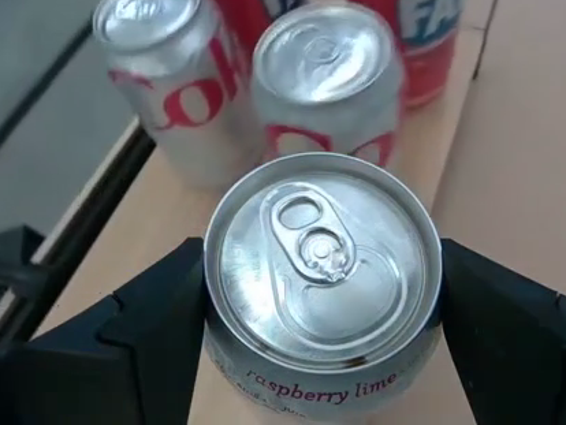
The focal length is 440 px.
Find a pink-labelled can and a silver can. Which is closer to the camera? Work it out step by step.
Pink-labelled can: pixel (326, 62), depth ≈ 17.4 cm
Silver can: pixel (323, 265), depth ≈ 9.0 cm
Depths: 9.0 < 17.4
Answer: silver can
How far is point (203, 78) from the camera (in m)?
0.219
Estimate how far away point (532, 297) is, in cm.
7.4
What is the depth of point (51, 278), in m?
0.314
